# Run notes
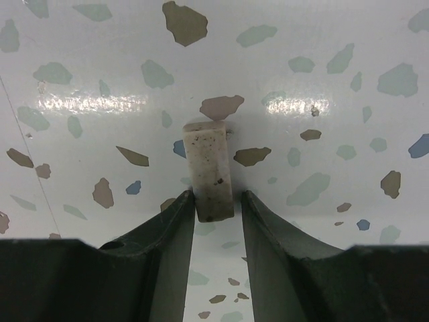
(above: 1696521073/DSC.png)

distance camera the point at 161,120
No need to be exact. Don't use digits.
thirteen centimetres
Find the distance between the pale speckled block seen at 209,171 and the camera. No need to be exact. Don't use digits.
thirteen centimetres
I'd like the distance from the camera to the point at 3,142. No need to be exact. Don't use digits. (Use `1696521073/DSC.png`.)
fourteen centimetres
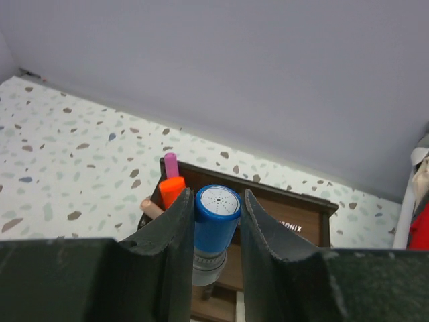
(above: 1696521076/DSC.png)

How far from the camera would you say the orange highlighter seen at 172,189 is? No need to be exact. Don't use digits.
twenty-six centimetres
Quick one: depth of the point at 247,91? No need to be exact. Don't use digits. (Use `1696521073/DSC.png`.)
twelve centimetres
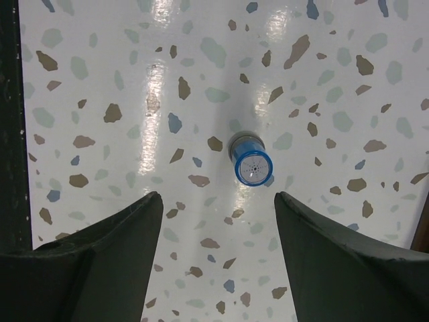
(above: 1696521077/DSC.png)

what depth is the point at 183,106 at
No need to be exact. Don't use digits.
twenty-four centimetres
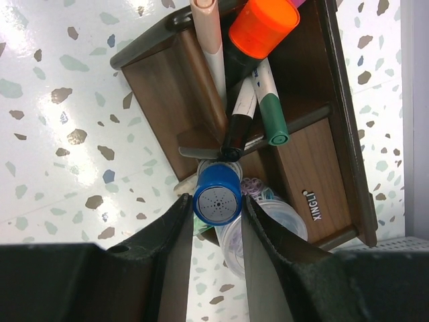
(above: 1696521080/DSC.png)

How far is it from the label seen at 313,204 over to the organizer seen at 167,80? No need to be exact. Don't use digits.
fifteen centimetres
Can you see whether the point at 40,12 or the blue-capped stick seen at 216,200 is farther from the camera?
the point at 40,12
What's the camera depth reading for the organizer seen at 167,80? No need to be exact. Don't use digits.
twenty-two centimetres
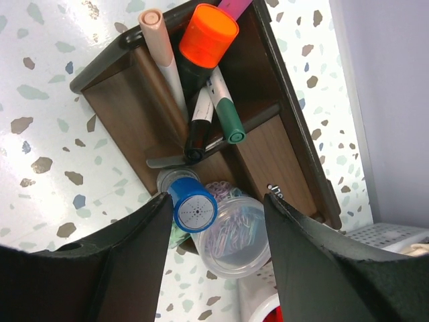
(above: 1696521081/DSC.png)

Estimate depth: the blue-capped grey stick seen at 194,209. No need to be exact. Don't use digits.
sixteen centimetres
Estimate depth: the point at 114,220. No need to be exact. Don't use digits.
twenty-nine centimetres
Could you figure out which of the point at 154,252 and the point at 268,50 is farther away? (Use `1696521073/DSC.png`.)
the point at 268,50
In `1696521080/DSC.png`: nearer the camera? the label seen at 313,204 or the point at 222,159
the point at 222,159
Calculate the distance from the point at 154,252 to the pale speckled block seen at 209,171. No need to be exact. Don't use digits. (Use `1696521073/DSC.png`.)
seven centimetres
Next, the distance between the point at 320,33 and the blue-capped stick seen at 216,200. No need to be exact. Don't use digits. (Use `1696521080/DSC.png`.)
eleven centimetres
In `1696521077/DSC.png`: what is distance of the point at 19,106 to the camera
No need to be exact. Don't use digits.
twenty-four centimetres
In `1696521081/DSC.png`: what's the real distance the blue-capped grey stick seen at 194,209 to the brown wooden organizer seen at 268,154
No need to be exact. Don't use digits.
seven centimetres
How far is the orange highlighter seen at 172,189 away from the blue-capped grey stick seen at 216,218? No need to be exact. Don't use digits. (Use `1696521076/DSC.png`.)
fourteen centimetres
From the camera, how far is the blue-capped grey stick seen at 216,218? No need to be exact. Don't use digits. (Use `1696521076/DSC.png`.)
fourteen centimetres
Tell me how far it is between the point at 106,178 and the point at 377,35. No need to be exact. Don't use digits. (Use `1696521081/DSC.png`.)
thirty-seven centimetres
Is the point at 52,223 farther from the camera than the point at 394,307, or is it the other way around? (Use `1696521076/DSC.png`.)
the point at 52,223
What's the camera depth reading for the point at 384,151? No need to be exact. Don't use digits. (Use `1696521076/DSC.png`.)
forty-six centimetres
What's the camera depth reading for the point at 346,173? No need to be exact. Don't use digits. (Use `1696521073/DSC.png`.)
fourteen centimetres
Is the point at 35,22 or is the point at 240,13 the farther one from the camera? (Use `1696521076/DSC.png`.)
the point at 35,22
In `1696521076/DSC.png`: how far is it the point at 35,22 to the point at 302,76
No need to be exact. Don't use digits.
fifty-three centimetres
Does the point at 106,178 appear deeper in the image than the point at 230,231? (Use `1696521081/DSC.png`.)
yes
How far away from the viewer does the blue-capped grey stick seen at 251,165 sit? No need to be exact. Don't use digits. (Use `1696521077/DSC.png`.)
nineteen centimetres
